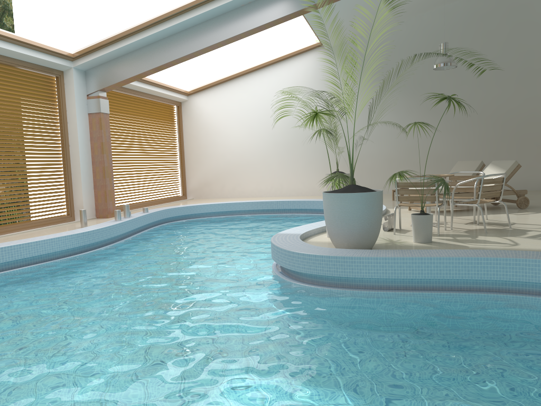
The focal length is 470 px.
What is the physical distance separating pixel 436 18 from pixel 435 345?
1148cm

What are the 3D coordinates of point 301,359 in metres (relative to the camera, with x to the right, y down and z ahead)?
(0.20, 0.99, 2.96)

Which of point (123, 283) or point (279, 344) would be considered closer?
point (279, 344)

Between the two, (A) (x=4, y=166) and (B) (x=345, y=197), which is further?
(A) (x=4, y=166)

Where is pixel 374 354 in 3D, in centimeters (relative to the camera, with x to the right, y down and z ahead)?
(66, 97, 298)

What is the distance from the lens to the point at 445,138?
1263cm

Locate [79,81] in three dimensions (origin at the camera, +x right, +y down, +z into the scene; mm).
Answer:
(-3862, -2462, 9474)

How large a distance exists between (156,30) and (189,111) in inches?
226

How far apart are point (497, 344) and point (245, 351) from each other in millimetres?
1654

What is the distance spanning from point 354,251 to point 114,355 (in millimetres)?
2477

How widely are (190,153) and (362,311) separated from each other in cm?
1145

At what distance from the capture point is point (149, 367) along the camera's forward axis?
2.95 m

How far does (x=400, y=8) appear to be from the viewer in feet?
37.7

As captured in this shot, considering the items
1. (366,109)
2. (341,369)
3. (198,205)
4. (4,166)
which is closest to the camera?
(341,369)

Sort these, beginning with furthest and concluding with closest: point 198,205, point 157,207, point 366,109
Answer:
point 366,109
point 157,207
point 198,205

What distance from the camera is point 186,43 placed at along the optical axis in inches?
355

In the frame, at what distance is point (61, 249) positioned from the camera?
22.2 feet

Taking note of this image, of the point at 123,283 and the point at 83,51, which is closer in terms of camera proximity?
the point at 123,283

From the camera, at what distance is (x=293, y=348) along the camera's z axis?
314 centimetres

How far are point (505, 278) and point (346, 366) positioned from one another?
6.80 ft

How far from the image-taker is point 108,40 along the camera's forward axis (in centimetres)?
890

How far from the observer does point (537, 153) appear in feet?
39.6

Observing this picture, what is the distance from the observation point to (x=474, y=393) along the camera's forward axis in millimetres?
2446
